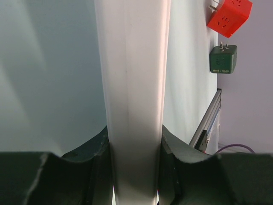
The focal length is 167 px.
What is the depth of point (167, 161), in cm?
7.7
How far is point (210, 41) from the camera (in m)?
0.422
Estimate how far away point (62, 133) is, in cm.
12.7
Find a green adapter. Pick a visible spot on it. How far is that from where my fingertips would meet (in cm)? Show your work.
Where the fingertips would meet: at (136, 123), depth: about 14.9 cm
Green adapter: at (222, 60), depth: about 42.0 cm
Forward = object depth - fingertip depth = 42.0 - 14.9 = 27.1 cm
Right of the fingertips: about 21.7 cm
Down from the fingertips: about -12.9 cm
Straight-line distance = sqrt(forward^2 + right^2 + down^2) = sqrt(27.1^2 + 21.7^2 + (-12.9)^2) = 37.0 cm
